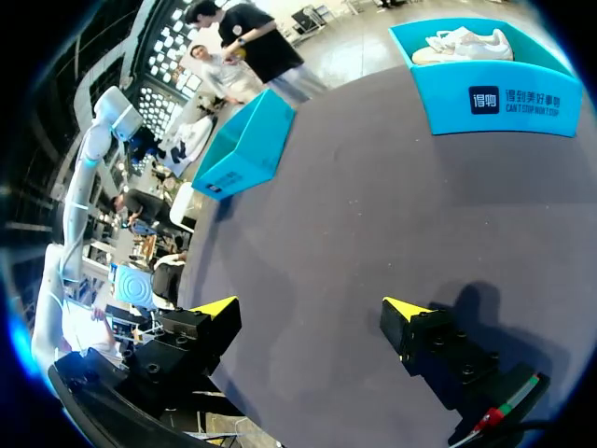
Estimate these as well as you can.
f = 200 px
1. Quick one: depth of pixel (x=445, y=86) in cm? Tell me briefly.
Maybe 27.3 centimetres.
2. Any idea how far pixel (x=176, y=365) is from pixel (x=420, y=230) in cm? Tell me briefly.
Around 29.1 centimetres.
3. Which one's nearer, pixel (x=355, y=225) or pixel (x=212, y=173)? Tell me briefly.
Pixel (x=355, y=225) is nearer the lens.
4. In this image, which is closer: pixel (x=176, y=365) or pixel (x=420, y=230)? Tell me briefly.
The nearer one is pixel (x=176, y=365).
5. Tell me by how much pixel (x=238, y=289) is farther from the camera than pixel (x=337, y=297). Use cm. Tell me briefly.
Pixel (x=238, y=289) is 16.5 centimetres farther back.
